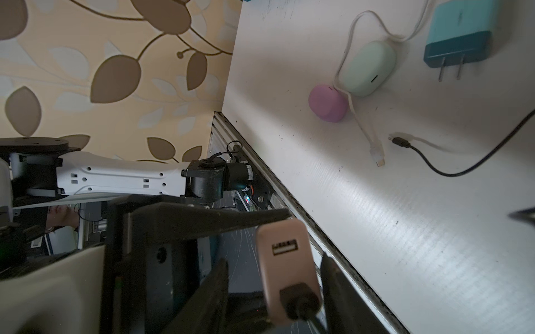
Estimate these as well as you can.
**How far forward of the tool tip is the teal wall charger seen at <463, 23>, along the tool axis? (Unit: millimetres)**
about 120 mm

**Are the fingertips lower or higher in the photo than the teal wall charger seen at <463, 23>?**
lower

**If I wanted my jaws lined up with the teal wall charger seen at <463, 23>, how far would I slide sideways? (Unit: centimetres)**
15.3 cm to the right

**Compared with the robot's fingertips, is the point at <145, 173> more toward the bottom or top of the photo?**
top

